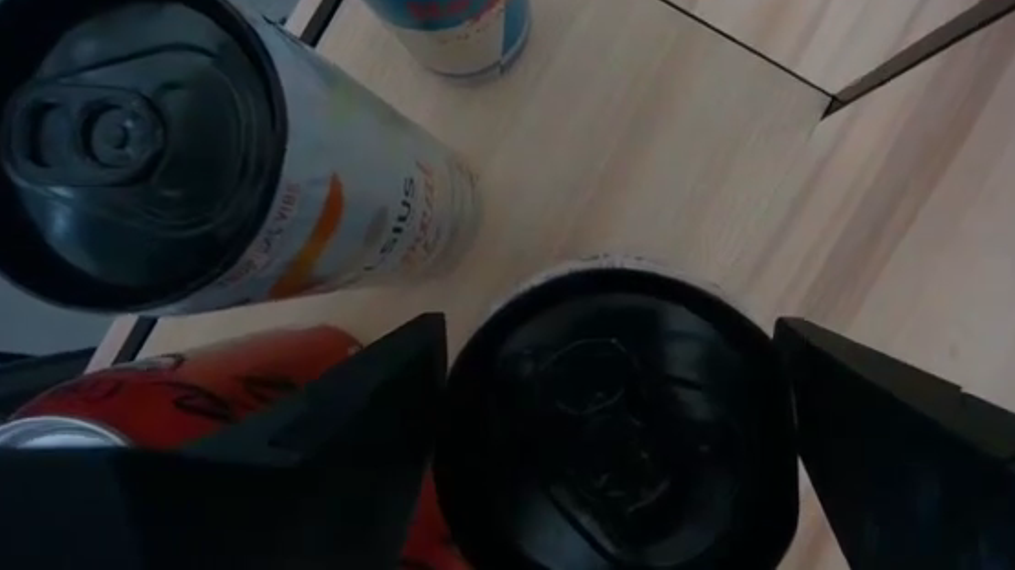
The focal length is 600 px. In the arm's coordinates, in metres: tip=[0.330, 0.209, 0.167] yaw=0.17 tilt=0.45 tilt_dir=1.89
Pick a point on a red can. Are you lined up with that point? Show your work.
Red can: at (147, 396)
Where the gripper would land: (627, 349)
Error right in the picture ≈ -0.109 m
Error up in the picture ≈ -0.012 m
Picture right, in the arm's axes = (cos(yaw), sin(yaw)) = (cos(0.17), sin(0.17)) = (0.986, 0.169)
Picture up, in the arm's axes = (-sin(yaw), cos(yaw)) = (-0.169, 0.986)
Move = error right × picture right + error up × picture up = -0.109 × (0.986, 0.169) + (-0.012) × (-0.169, 0.986) = (-0.105, -0.030) m
New position = tip + move = (0.330, 0.209) + (-0.105, -0.030) = (0.225, 0.179) m
Length of the move = √((-0.105)² + (-0.030)²) = 0.109 m
Lined up (within 0.02 m)? 0.109 ≥ 0.02, so no
